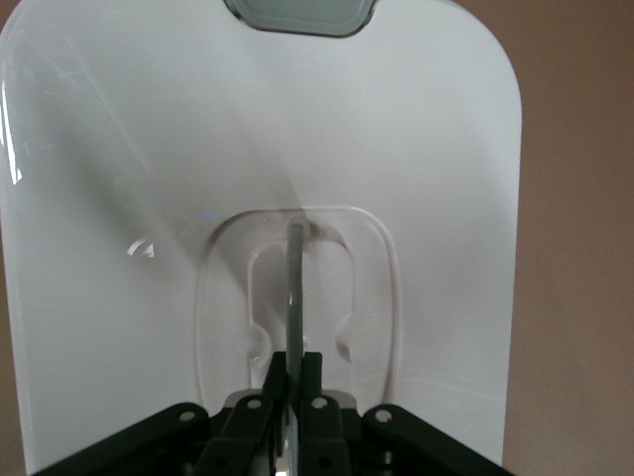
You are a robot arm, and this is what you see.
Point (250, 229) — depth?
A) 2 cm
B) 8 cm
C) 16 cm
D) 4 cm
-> C
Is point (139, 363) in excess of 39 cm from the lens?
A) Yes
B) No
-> B
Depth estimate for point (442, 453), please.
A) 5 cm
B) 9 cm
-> B
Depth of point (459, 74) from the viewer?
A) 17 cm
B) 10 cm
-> A
